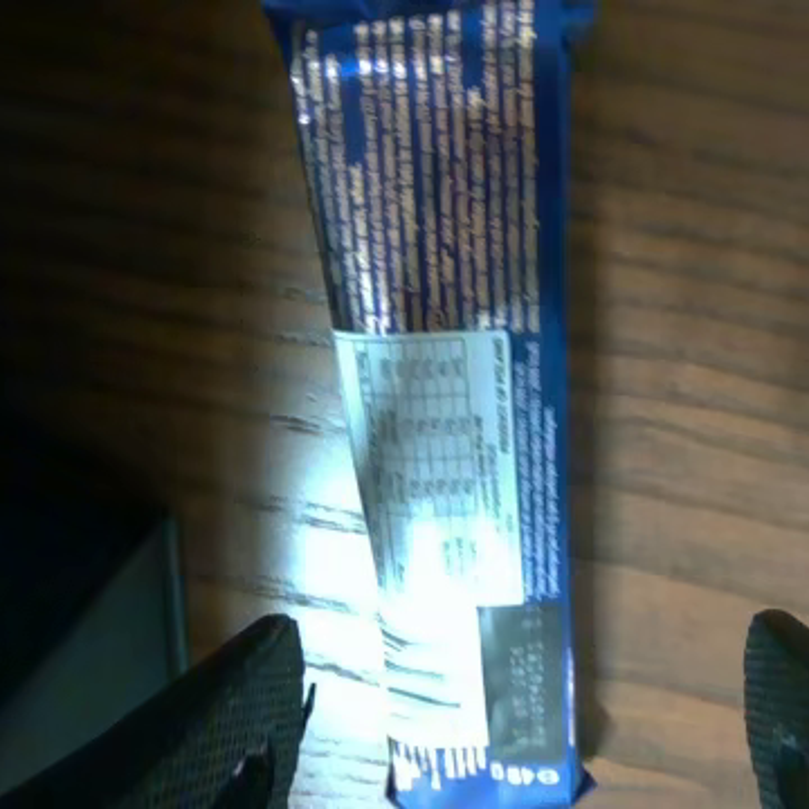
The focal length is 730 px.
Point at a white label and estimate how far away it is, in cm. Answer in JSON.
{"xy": [423, 380], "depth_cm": 9.3}
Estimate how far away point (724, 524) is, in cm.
12.5
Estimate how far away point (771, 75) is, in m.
0.099
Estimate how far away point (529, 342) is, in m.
0.092
